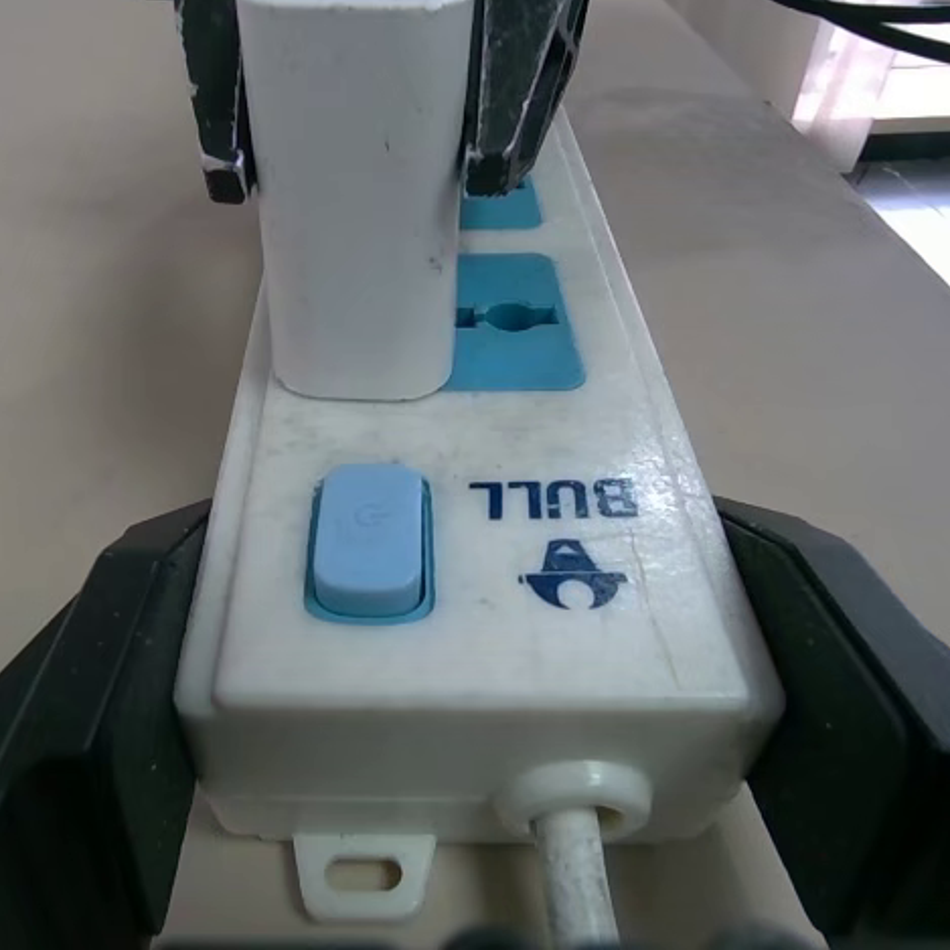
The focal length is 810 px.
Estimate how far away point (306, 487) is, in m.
0.093
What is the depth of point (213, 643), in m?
0.079
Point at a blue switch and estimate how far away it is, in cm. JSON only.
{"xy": [369, 570], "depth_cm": 8.0}
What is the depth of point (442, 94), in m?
0.075
